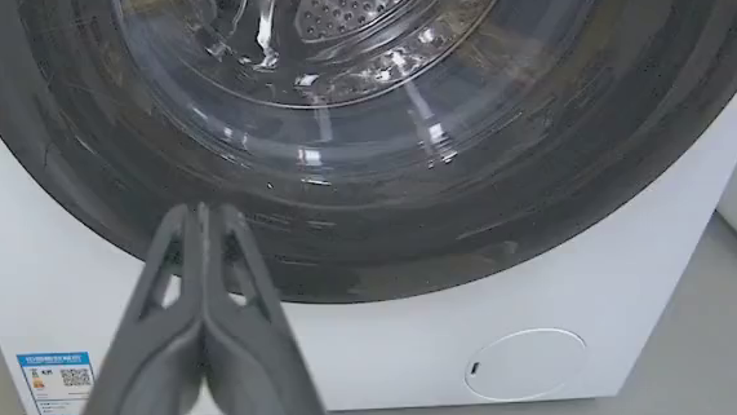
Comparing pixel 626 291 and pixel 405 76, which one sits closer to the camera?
pixel 405 76

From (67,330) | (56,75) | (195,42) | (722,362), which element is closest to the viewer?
(56,75)

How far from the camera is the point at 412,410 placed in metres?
0.704

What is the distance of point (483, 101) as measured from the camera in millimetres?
484

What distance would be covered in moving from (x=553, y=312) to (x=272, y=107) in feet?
1.053

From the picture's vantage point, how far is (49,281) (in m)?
0.488

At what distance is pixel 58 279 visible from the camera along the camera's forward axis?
49.0 cm

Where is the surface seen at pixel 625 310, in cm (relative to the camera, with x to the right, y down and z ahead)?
(22.6, 9.3, 63.3)

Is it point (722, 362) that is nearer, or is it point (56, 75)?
point (56, 75)

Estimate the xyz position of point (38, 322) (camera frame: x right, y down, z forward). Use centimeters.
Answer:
(-29.3, 10.6, 51.6)

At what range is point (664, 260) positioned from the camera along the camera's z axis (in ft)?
1.963

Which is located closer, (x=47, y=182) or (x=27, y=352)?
(x=47, y=182)

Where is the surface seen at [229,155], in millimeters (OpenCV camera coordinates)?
(-103, -38, 458)

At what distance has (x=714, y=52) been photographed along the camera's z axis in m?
0.421

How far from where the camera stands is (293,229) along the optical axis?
1.514ft

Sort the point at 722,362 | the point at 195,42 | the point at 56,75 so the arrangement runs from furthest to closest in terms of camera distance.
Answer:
1. the point at 722,362
2. the point at 195,42
3. the point at 56,75

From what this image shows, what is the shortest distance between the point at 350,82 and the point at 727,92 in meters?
0.237

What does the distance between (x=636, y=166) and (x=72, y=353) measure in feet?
1.588

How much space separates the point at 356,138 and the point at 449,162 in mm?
72

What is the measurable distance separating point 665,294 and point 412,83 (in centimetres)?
31.4

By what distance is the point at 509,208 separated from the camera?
1.559 feet

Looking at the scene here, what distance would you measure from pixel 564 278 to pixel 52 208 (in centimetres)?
43.3

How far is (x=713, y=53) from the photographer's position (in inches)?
16.58
